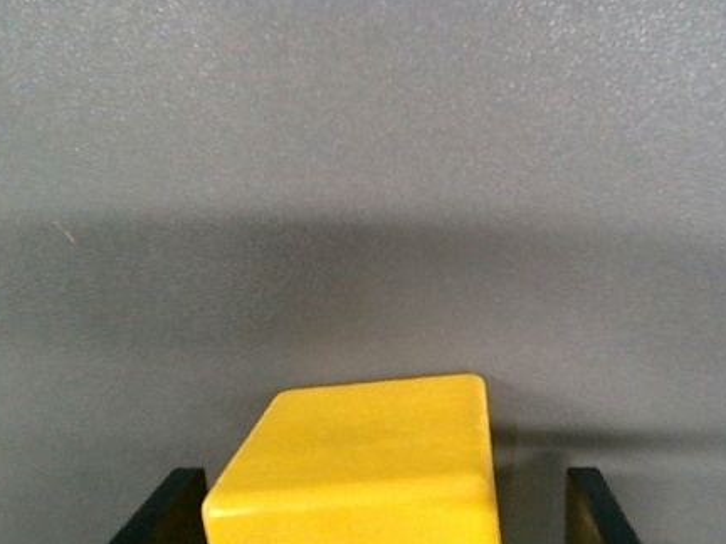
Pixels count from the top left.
How far back from the lens is the block at (363,533) (cm)? Digits only. 10.6
How far back from the lens is the point at (493,316) (cm)? Digits only. 14.9
How far back from the lens is the point at (617,360) (cm)? Digits only. 14.8
How far back from the lens is the point at (479,239) (cm)? Digits only. 14.6
How far back from the lens is the point at (523,494) (cm)? Digits only. 15.7
How far back from the lens is the point at (303,294) (cm)? Digits only. 15.4
Compare the point at (404,195) with the point at (7,440): which one is closer to the camera? point at (404,195)
Measure how far the point at (479,239) and the block at (363,533) are from each other. [cm] Digits only. 6.9
